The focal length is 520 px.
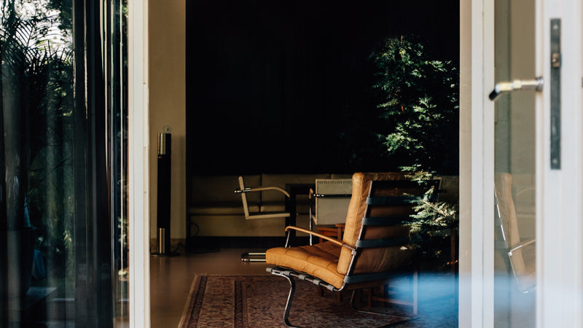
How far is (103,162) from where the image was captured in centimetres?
218

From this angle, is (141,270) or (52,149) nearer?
(52,149)

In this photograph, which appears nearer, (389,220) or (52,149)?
(52,149)

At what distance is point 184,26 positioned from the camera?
6.28 m

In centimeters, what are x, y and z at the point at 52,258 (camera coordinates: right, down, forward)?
(-86, 34, 186)

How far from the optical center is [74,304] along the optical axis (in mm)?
1948

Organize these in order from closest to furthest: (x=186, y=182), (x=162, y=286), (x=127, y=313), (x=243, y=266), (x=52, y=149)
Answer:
(x=52, y=149) < (x=127, y=313) < (x=162, y=286) < (x=243, y=266) < (x=186, y=182)

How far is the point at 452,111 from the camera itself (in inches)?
142

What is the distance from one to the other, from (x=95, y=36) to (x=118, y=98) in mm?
332

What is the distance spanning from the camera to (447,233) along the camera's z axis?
3.52m

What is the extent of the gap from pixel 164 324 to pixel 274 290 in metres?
1.17

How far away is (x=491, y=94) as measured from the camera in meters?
1.81

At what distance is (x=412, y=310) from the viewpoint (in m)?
3.67

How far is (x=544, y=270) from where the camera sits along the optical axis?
1466 mm

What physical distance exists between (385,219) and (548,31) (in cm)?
183

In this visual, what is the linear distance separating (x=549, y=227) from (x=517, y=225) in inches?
11.0

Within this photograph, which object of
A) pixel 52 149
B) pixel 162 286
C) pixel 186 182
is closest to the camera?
pixel 52 149

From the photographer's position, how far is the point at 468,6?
245 cm

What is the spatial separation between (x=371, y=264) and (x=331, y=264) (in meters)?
0.24

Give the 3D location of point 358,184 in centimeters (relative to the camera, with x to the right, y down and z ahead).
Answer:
(39, 12, 305)

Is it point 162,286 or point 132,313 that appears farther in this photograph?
point 162,286

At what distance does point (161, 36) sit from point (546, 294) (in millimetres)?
5639

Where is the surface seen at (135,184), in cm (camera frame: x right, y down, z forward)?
(-74, 10, 244)
